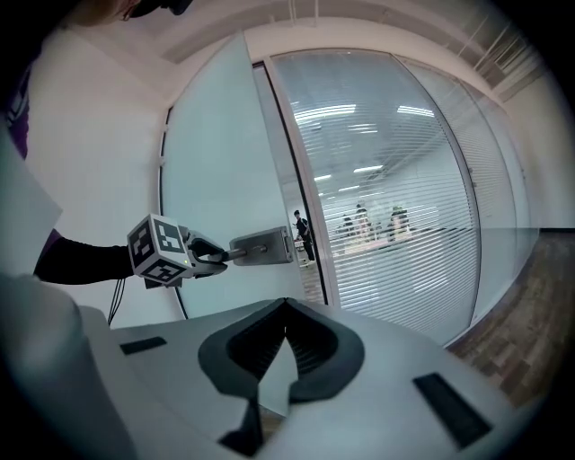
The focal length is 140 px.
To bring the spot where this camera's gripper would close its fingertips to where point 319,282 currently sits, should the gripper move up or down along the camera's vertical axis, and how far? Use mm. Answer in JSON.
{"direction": "down", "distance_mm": 179}

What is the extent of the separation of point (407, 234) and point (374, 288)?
306mm

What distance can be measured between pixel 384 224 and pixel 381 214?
0.049m

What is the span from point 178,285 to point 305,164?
609mm

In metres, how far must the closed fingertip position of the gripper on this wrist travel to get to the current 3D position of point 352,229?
0.548

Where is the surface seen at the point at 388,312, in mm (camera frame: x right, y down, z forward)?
(512, 413, 534)

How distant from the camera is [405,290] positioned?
52.3 centimetres

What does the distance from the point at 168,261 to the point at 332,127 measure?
792 mm

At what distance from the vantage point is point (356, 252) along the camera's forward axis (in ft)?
1.847

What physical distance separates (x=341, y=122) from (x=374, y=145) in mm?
198

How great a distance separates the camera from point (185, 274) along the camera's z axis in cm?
16.6

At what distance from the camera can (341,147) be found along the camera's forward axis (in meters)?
0.560

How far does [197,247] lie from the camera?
0.790 ft

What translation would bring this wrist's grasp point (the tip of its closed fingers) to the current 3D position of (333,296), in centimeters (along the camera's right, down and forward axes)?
(21.1, 24.0, 44.5)

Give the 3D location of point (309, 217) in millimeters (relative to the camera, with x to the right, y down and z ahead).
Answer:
(93, -56, 574)

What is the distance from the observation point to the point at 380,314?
54.0cm

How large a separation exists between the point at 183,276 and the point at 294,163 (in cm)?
58.7

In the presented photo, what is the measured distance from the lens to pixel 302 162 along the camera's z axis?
572 millimetres

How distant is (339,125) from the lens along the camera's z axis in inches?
21.88

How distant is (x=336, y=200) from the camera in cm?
57.1

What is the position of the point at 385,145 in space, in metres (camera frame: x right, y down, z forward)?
(0.499, -0.438, 0.533)
